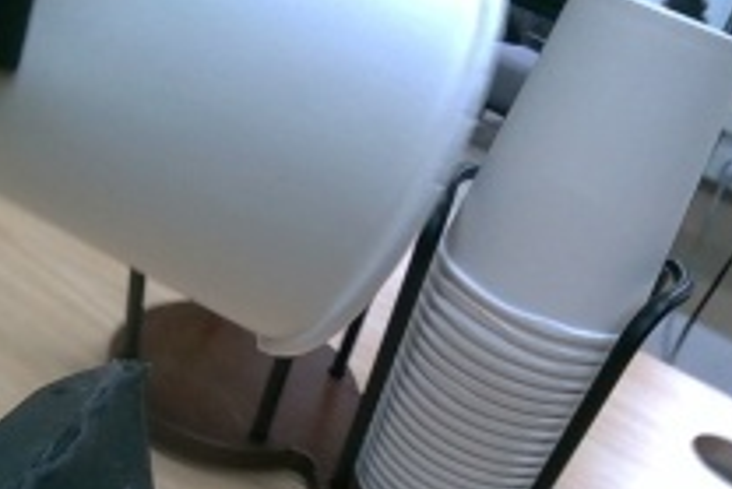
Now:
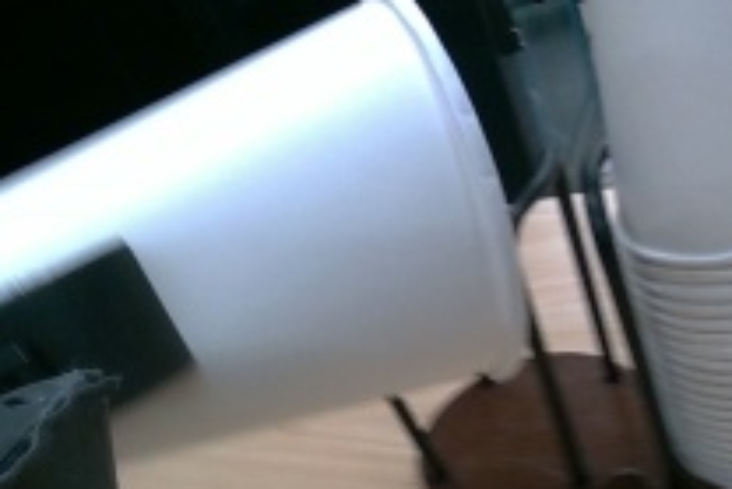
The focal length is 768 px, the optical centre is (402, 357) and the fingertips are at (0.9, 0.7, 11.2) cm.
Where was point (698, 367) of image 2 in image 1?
[426, 391]
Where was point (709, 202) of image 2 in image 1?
[526, 260]
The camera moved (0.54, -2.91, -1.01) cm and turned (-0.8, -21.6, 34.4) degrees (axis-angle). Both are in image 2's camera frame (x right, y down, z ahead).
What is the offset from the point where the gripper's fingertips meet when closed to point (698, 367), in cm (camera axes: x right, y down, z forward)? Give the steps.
Match in image 1: (426, 391)
Lens distortion: small
Corrected for the turn = (426, 391) rotated by (0.8, 21.6, -34.4) degrees = (729, 272)
Parallax in y = 272 − 367 = -95 px
Pixels from centre = 272 − 357 = -85 px
Depth = (focal length × move down − pixels from centre × move ahead) / parallax = (768 × (-2.91) − (-85) × (-1.01)) / (-95) = (-2234.88 − 85.85) / (-95) = -2320.73 / (-95) = 24.4 cm
Right of the camera = (x − centre x) × depth / focal length = (698 − 402) × 24.4 / 768 = 9.4 cm
Down from the camera = (y − centre y) × depth / focal length = (367 − 357) × 24.4 / 768 = 0.3 cm
From the fingertips = (right, down, depth) − fingertips = (9.4, 0.3, 24.4) − (0.9, 0.7, 11.2) = (8.5, -0.4, 13.2) cm
Between the fingers? no
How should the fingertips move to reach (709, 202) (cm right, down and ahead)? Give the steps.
Match in image 1: (526, 260)
Lens distortion: small
Corrected for the turn = (526, 260) rotated by (0.8, 21.6, -34.4) degrees = (744, 85)
Parallax in y = 85 − 202 = -117 px
Pixels from centre = 85 − 357 = -272 px
Depth = (focal length × move down − pixels from centre × move ahead) / parallax = (768 × (-2.91) − (-272) × (-1.01)) / (-117) = (-2234.88 − 274.72) / (-117) = -2509.6 / (-117) = 21.4 cm
Right of the camera = (x − centre x) × depth / focal length = (709 − 402) × 21.4 / 768 = 8.6 cm
Down from the camera = (y − centre y) × depth / focal length = (202 − 357) × 21.4 / 768 = -4.3 cm
From the fingertips = (right, down, depth) − fingertips = (8.6, -4.3, 21.4) − (0.9, 0.7, 11.2) = (7.7, -5.0, 10.2) cm
Between the fingers? no
